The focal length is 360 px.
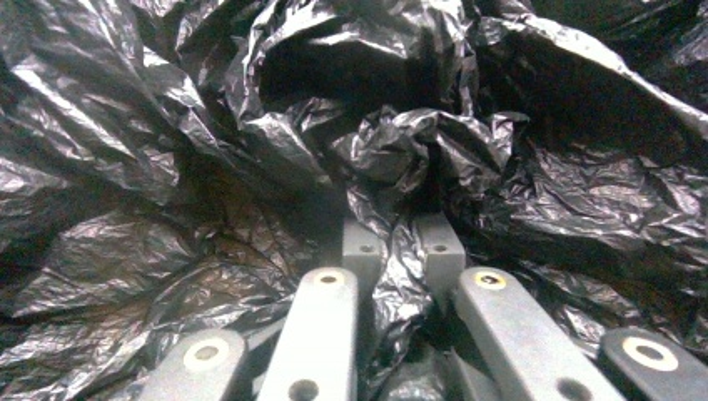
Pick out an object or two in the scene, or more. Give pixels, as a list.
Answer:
- bag [418,151]

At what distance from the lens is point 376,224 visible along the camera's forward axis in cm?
9.6

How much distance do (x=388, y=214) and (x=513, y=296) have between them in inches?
1.54

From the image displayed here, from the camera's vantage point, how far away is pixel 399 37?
0.096 m

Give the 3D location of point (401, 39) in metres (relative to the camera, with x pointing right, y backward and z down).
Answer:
(0.013, -0.096, -0.043)

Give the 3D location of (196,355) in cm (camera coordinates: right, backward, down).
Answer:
(-2.4, -5.6, 2.4)

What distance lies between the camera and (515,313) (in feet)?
0.206

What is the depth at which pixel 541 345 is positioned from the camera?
5.5cm

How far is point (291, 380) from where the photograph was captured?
1.96 inches

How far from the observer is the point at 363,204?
0.099 metres

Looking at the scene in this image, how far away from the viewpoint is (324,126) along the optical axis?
0.352ft

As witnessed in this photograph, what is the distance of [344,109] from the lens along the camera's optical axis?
0.362 ft

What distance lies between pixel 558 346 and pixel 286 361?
4.1cm
